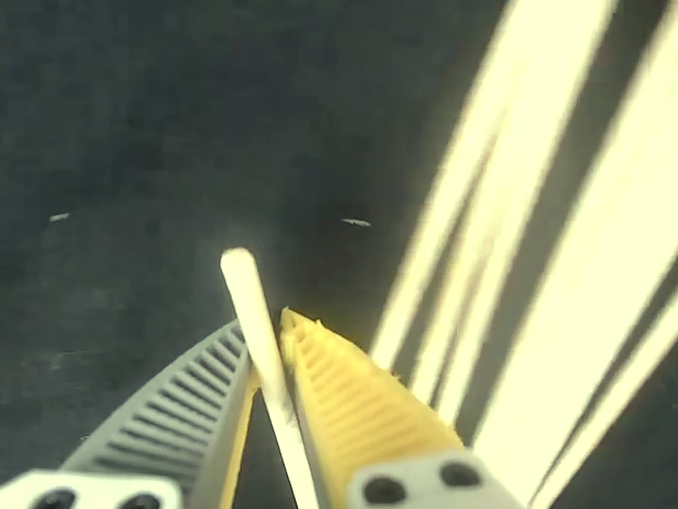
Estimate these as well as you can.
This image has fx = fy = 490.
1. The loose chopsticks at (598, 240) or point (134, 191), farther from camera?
loose chopsticks at (598, 240)
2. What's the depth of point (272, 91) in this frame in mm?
118
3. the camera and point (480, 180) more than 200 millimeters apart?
No.
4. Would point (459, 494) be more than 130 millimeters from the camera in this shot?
No.
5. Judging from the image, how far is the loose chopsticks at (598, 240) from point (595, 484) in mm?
96
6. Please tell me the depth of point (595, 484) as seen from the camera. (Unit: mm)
182
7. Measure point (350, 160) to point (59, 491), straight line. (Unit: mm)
92
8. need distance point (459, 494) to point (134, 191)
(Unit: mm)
100
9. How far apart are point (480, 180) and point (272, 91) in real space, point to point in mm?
59
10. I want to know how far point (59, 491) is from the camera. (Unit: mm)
69
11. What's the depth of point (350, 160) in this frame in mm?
126
